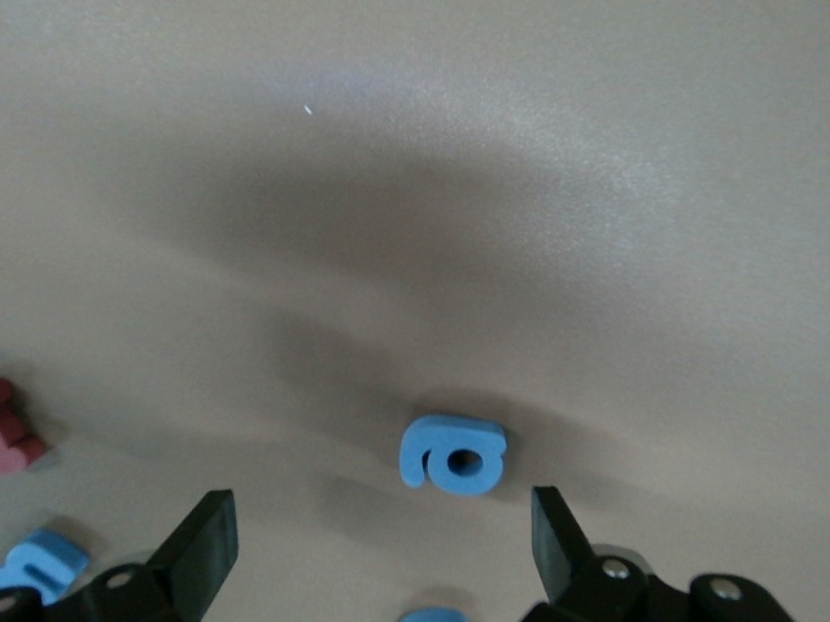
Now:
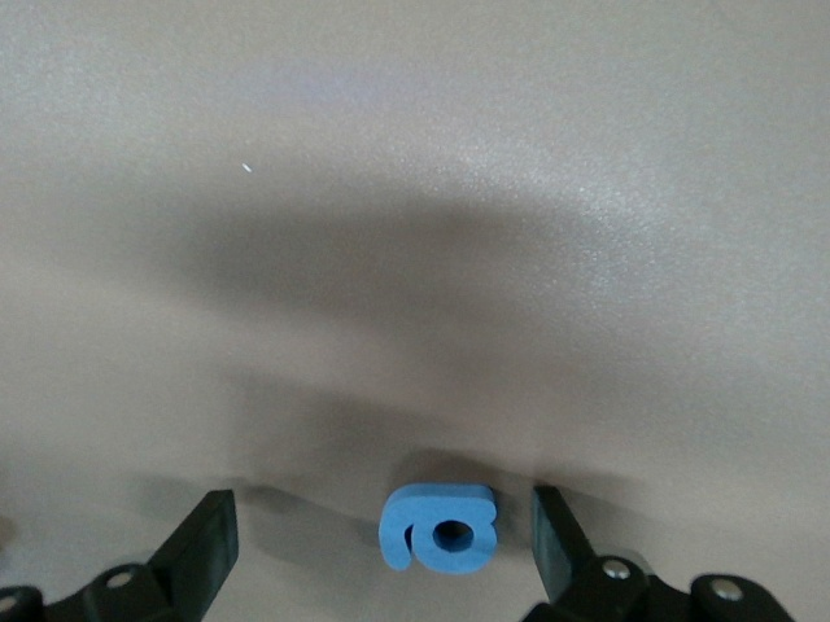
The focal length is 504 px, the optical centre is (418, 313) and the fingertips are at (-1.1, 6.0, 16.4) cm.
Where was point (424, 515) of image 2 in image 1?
[442, 443]
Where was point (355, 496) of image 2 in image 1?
[377, 422]
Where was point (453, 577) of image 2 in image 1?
[461, 497]
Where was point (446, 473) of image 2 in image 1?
[462, 407]
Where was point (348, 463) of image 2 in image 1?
[366, 394]
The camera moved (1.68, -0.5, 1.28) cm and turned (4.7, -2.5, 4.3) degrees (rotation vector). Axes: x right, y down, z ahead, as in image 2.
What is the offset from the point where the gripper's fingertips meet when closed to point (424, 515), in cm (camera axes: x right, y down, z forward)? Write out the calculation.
Same point in image 1: (442, 443)
Lens distortion: small
Without the rotation = (442, 443) rotated by (-4.7, 2.5, -4.3) degrees = (477, 486)
Parallax in x = 477 - 424 = 53 px
Pixels from centre = 477 - 418 = 59 px
Depth = (focal length * move right - pixels from centre * move ahead) / parallax = (504 * 1.68 - 59 * 1.28) / 53 = (846.72 - 75.52) / 53 = 771.2 / 53 = 14.6 cm
Right of the camera = (x - centre x) * depth / focal length = (424 - 418) * 14.6 / 504 = 0.2 cm
Down from the camera = (y - centre y) * depth / focal length = (515 - 313) * 14.6 / 504 = 5.9 cm
Offset = (right, down, depth) - fingertips = (0.2, 5.9, 14.6) - (-1.1, 6.0, 16.4) = (1.3, -0.1, -1.8) cm
Is that point where the fingertips would close? yes
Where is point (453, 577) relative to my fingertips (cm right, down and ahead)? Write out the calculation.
Same point in image 1: (461, 497)
Lens distortion: small
Without the rotation = (461, 497) rotated by (-4.7, 2.5, -4.3) degrees = (501, 542)
Parallax in x = 501 - 453 = 48 px
Pixels from centre = 501 - 418 = 83 px
Depth = (focal length * move right - pixels from centre * move ahead) / parallax = (504 * 1.68 - 83 * 1.28) / 48 = (846.72 - 106.24) / 48 = 740.48 / 48 = 15.4 cm
Right of the camera = (x - centre x) * depth / focal length = (453 - 418) * 15.4 / 504 = 1.1 cm
Down from the camera = (y - centre y) * depth / focal length = (577 - 313) * 15.4 / 504 = 8.1 cm
Offset = (right, down, depth) - fingertips = (1.1, 8.1, 15.4) - (-1.1, 6.0, 16.4) = (2.2, 2.1, -1.0) cm
Is that point where the fingertips would close? no
